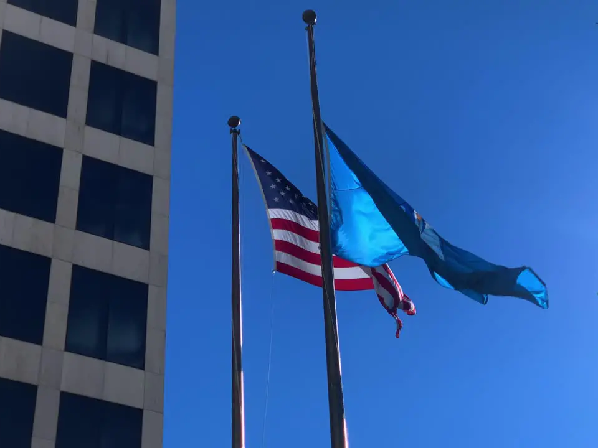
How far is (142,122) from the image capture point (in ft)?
94.1

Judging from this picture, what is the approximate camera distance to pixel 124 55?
97.3ft

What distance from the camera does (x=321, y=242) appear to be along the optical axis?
721 inches

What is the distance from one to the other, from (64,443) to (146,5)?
50.5 ft

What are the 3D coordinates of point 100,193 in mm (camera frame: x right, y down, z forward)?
(-5528, -842, 26326)

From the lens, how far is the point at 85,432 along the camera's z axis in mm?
22528

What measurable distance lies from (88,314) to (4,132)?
5.61 meters

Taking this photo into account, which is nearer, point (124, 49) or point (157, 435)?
point (157, 435)

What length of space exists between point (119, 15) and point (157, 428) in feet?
45.3

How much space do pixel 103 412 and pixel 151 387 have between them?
1512 millimetres

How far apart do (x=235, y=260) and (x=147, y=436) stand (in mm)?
5541

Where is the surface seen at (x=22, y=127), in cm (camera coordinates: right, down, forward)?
(-760, -265, 2591)

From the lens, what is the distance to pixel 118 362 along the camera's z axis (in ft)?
78.6

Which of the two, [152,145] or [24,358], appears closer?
[24,358]

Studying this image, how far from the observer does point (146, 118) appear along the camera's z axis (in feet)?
94.7

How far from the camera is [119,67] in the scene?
29202mm

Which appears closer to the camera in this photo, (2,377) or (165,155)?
(2,377)

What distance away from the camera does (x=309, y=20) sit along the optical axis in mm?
21809

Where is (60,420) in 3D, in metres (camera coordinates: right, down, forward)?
(-5.63, 4.67, 22.30)

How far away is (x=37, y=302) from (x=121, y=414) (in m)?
3.49

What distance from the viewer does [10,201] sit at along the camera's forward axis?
24.5m
